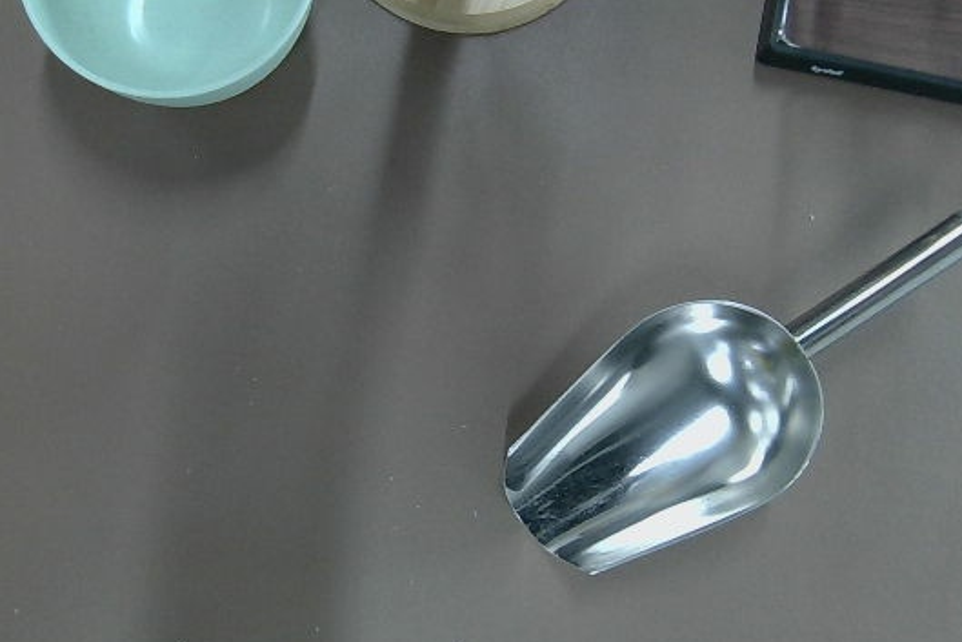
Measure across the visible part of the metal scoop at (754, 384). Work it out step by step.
True size ≈ 8.6 cm
Opposite edges: (719, 301), (796, 480)
Size in the image = √((796 - 719)² + (480 - 301)²) = 195 px
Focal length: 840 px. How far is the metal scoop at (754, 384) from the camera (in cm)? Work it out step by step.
Distance from the camera = focal length · true size / size in the image = 840 · 8.6 / 195 = 37.0 cm
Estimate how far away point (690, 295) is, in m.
0.418
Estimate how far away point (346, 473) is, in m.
0.410
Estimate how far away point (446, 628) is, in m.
0.404
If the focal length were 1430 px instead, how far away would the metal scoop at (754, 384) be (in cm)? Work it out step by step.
Distance from the camera = focal length · true size / size in the image = 1430 · 8.6 / 195 = 63.1 cm
